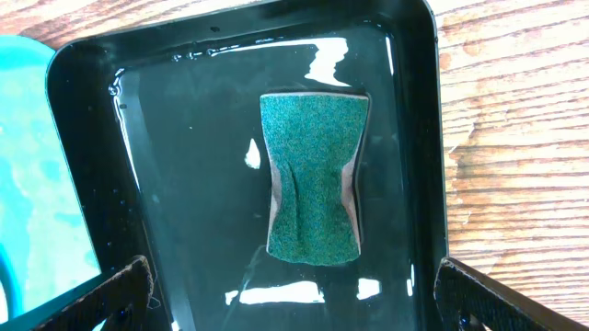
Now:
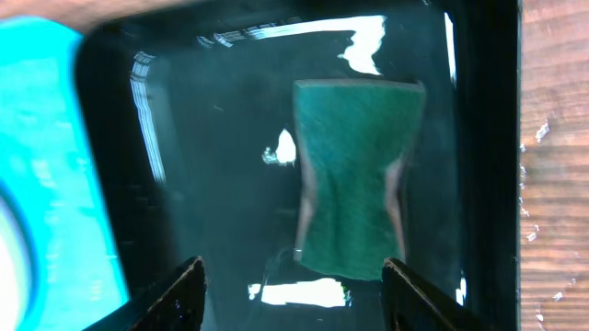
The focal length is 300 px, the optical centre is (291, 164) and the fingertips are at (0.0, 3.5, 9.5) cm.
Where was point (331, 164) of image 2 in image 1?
[293, 166]
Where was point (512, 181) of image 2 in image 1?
[439, 176]
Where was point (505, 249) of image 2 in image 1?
[439, 232]
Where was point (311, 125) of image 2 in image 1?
[274, 132]
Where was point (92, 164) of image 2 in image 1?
[68, 171]
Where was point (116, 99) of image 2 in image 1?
[93, 110]
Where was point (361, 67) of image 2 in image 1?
[318, 81]
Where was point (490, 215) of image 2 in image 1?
[427, 205]
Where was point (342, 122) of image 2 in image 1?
[301, 129]
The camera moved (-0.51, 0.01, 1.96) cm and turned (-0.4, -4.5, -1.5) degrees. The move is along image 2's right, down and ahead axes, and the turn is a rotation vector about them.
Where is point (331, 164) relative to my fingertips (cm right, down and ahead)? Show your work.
In image 1: (293, 166)
Lens distortion: small, but the shift is too small to rely on once the turn is undone
Depth ≈ 14.3 cm
Right of the camera = (x − centre x) × depth / focal length = (331 − 291) × 14.3 / 300 = 1.9 cm
Down from the camera = (y − centre y) × depth / focal length = (164 − 164) × 14.3 / 300 = 0.0 cm
From the fingertips = (right, down, depth) − fingertips = (1.9, 0.0, 14.3) − (0.0, 3.5, 9.5) = (1.9, -3.5, 4.8) cm
Between the fingers? no
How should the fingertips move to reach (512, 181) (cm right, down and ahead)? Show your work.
In image 1: (439, 176)
Lens distortion: small
With the camera's turn undone = (439, 176) rotated by (0.4, 4.5, 1.5) degrees = (469, 179)
Disparity in x = 469 − 512 = -43 px
Pixels from centre = 469 − 291 = 178 px
Depth = (focal length × move right − pixels from centre × move ahead) / disparity = (300 × (-0.51) − 178 × 1.96) / (-43) = (-153 − 348.88) / (-43) = -501.88 / (-43) = 11.7 cm
Right of the camera = (x − centre x) × depth / focal length = (512 − 291) × 11.7 / 300 = 8.6 cm
Down from the camera = (y − centre y) × depth / focal length = (181 − 164) × 11.7 / 300 = 0.7 cm
From the fingertips = (right, down, depth) − fingertips = (8.6, 0.7, 11.7) − (0.0, 3.5, 9.5) = (8.6, -2.8, 2.2) cm
Between the fingers? no
